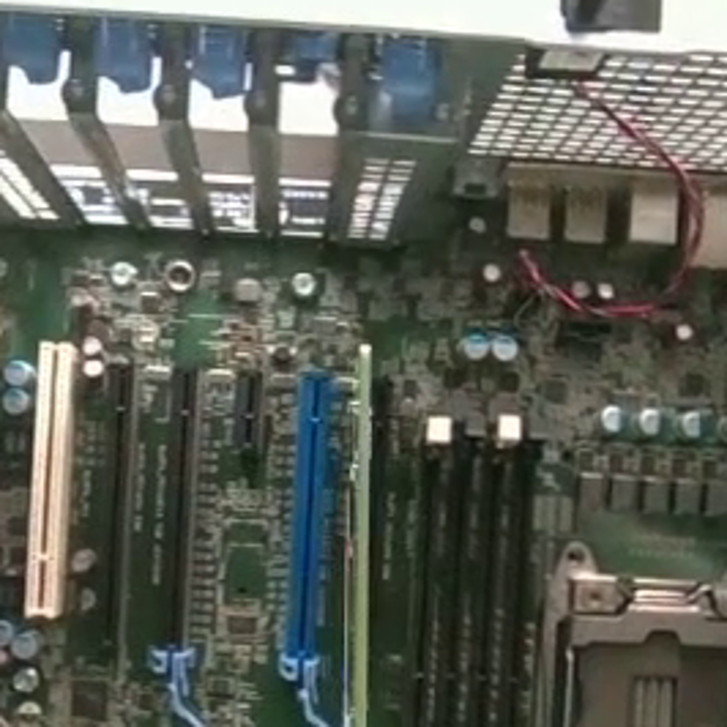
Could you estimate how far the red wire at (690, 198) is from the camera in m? It's roughly 0.321 meters from the lens.
